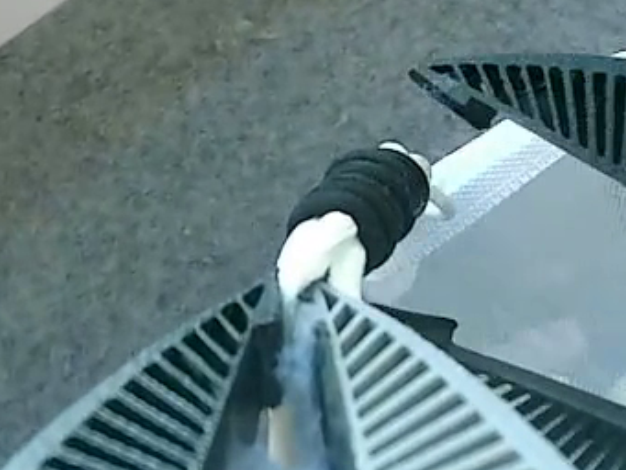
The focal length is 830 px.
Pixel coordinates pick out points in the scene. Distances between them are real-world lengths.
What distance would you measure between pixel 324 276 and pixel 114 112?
0.30 metres

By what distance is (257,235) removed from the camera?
0.37 meters

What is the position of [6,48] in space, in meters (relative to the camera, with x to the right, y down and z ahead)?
(-0.172, -0.104, 0.457)

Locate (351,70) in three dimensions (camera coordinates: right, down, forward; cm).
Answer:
(1.9, -8.0, 39.7)

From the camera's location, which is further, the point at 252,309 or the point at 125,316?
the point at 125,316

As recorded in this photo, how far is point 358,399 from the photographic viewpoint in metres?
0.10

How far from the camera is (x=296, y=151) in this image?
386mm

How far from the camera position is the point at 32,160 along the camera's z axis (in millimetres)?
419

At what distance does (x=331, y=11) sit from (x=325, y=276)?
29.5cm

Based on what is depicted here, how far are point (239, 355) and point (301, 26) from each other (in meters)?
0.32

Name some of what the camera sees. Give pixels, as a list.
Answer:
- pouch (604, 265)
- pull cord (357, 206)

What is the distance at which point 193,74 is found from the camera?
0.42 m

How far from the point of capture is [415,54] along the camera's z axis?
394mm

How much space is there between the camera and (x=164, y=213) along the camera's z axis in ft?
1.27

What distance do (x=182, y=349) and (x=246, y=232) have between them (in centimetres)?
26.1

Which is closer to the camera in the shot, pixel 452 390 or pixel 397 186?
pixel 452 390

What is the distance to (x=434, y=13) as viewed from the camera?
0.40 metres
